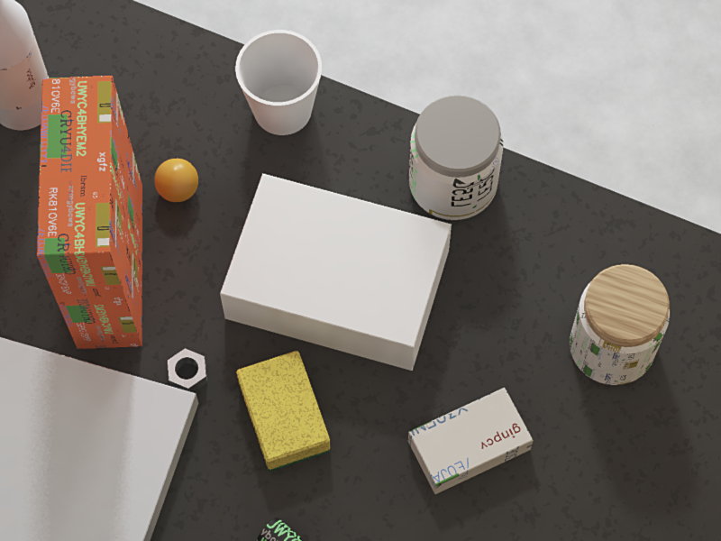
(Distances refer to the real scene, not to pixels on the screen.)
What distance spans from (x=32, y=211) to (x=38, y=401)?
196 mm

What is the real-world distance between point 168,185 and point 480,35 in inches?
38.29

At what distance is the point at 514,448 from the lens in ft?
4.98

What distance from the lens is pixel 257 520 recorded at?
5.000ft

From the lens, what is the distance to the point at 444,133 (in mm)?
1554

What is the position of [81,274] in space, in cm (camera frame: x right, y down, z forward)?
(-22.3, 0.3, 143.1)

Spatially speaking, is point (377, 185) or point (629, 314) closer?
point (629, 314)

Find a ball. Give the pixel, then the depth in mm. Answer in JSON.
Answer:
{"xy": [176, 180], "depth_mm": 1607}

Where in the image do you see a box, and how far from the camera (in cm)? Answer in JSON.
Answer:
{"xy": [336, 271], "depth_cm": 154.8}

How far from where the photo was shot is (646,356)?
1513mm

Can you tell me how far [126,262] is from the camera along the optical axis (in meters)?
1.50

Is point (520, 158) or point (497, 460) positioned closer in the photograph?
point (497, 460)

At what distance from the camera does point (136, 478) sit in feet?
4.96

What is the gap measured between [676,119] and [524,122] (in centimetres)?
20.6

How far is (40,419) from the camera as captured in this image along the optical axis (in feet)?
5.02

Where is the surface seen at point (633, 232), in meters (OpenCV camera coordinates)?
(0.248, -0.035, 1.627)

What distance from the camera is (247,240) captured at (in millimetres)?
1560

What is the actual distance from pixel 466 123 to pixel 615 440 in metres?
0.30
